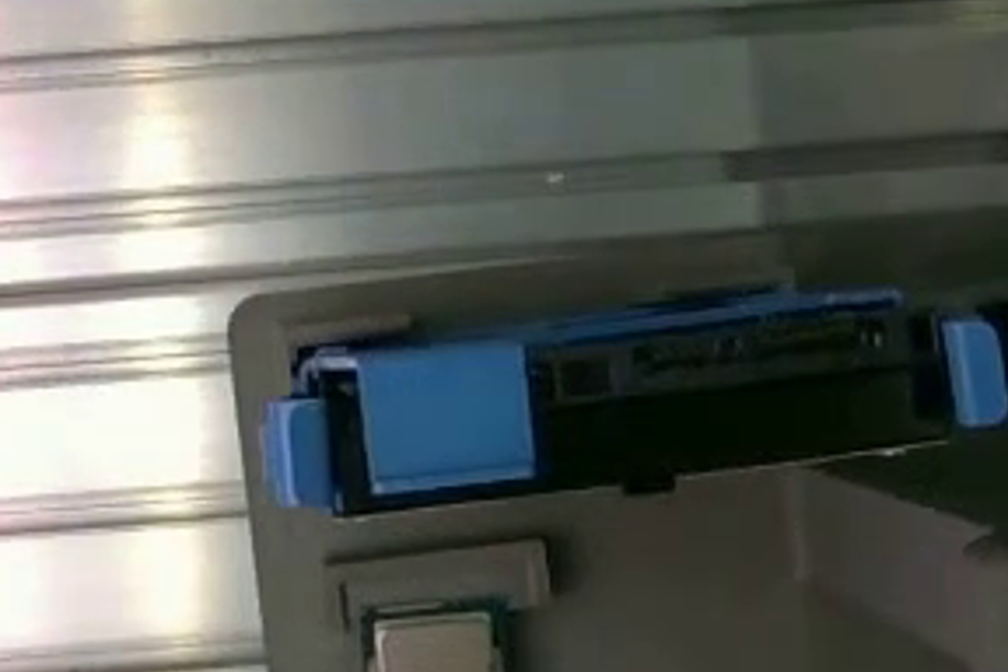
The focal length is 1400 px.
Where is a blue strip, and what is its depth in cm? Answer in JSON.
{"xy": [974, 348], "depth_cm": 21.4}
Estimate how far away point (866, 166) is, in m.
0.381
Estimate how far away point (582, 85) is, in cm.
38.1
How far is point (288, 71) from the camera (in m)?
0.380
